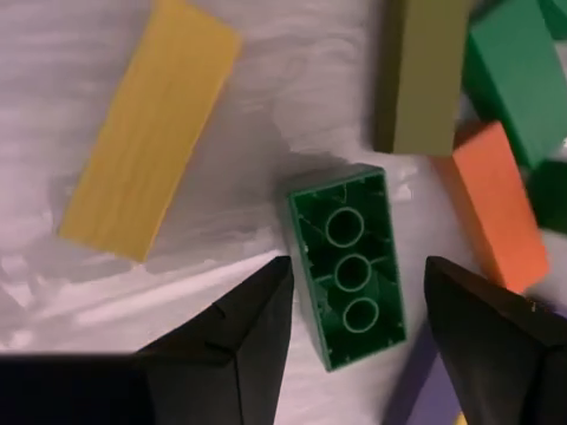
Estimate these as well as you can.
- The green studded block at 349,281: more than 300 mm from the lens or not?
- no
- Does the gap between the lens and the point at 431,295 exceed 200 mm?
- no
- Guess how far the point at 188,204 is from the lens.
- Depth: 131 mm.
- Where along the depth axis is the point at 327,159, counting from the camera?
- Its depth is about 138 mm.
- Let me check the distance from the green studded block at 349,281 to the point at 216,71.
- About 74 mm apart.
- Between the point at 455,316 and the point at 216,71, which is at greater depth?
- The point at 216,71 is further away.
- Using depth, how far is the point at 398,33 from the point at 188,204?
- My estimate is 89 mm.
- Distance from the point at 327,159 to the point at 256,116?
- Close to 29 mm.
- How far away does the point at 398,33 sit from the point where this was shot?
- The depth is 123 mm.
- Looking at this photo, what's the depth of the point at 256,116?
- 129 mm or so.
